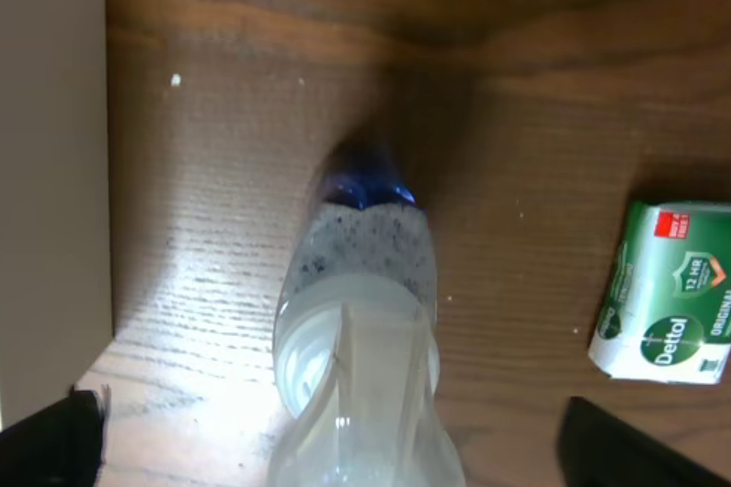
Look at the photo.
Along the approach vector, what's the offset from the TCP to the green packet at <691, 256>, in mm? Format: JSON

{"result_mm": 119}

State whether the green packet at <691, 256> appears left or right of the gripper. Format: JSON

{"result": "right"}

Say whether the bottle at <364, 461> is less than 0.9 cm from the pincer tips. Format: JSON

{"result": false}

